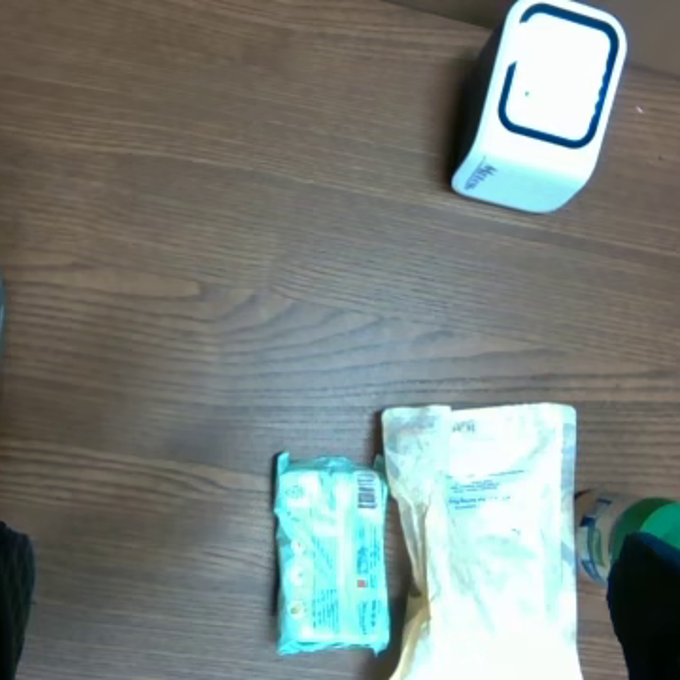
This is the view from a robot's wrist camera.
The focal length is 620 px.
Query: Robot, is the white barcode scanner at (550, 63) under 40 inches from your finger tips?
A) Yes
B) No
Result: A)
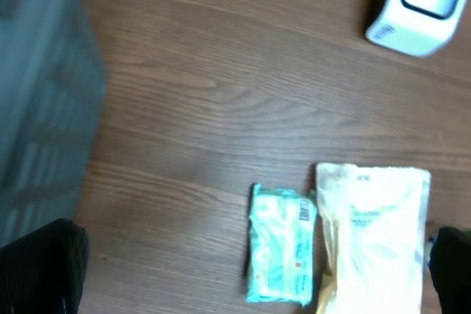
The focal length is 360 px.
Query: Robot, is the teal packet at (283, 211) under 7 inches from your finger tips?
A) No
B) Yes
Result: A)
